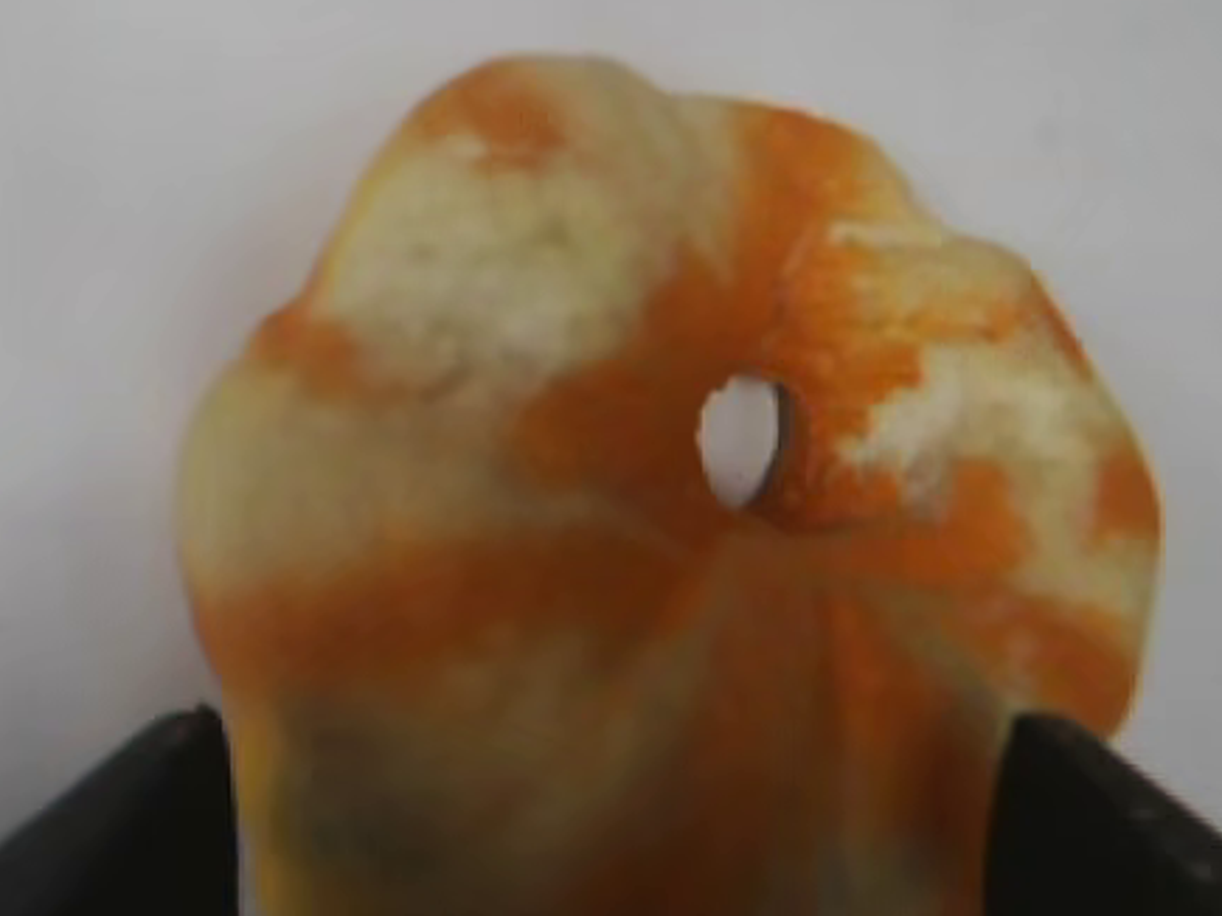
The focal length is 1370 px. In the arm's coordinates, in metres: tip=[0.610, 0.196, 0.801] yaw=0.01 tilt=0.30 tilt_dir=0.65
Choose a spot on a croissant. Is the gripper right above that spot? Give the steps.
Croissant: at (667, 580)
Spot straight below the gripper: (615, 828)
Error right in the image ≈ 0.003 m
Error up in the image ≈ 0.024 m
Image right, in the arm's axes = (cos(yaw), sin(yaw)) = (cos(0.01), sin(0.01)) = (1.000, 0.010)
Image up, in the arm's axes = (-sin(yaw), cos(yaw)) = (-0.010, 1.000)
Move = error right * image right + error up * image up = 0.003 * (1.000, 0.010) + 0.024 * (-0.010, 1.000) = (0.003, 0.024) m
New position = tip + move = (0.610, 0.196) + (0.003, 0.024) = (0.613, 0.220) m
Length of the move = sqrt(0.003^2 + 0.024^2) = 0.024 m
Lined up (within 0.02 m)? 0.024 >= 0.02, so no
